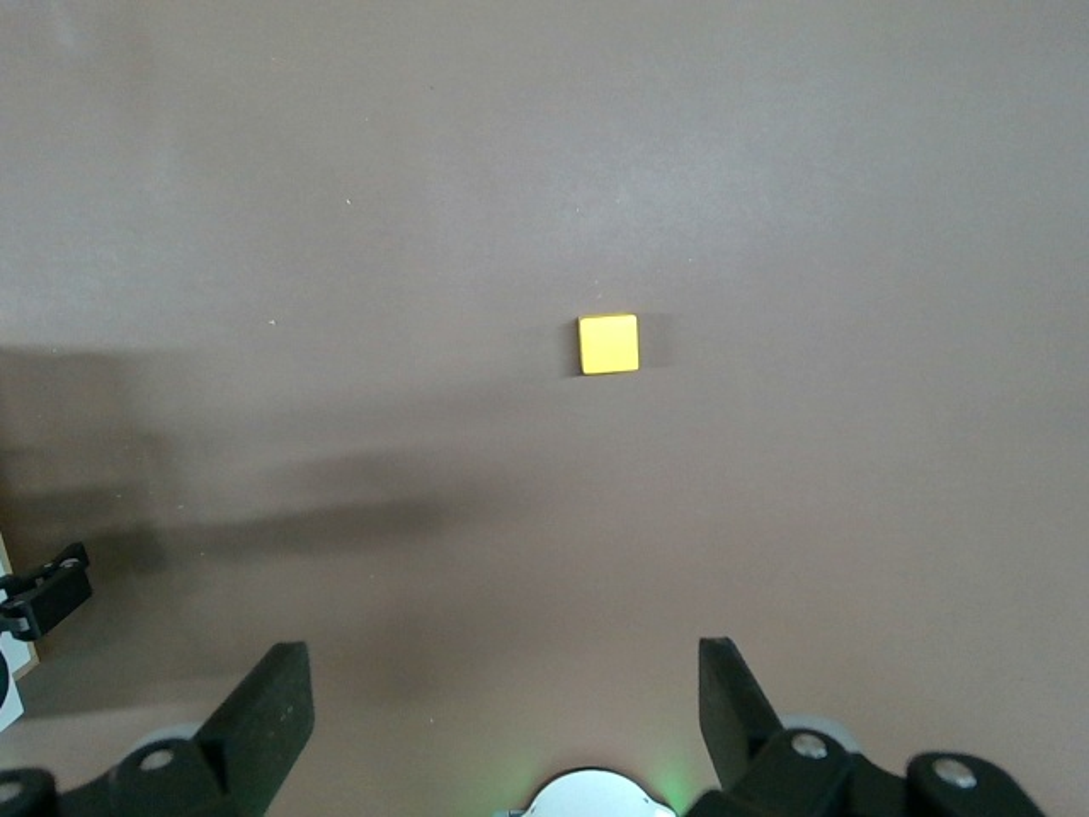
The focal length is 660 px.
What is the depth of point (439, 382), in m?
0.651
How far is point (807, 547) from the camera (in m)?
0.679
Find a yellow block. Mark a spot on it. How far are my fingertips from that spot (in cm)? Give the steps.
Where the fingertips would meet: pixel (505, 650), depth ≈ 16.4 cm
Yellow block: pixel (606, 336), depth ≈ 59.7 cm
Forward = object depth − fingertip depth = 59.7 − 16.4 = 43.3 cm
Right of the fingertips ≈ 6.3 cm
Down from the fingertips ≈ -12.8 cm
Total distance = √(forward² + right² + down²) = √(43.3² + 6.3² + (-12.8)²) = 45.6 cm
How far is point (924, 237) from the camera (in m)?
0.618
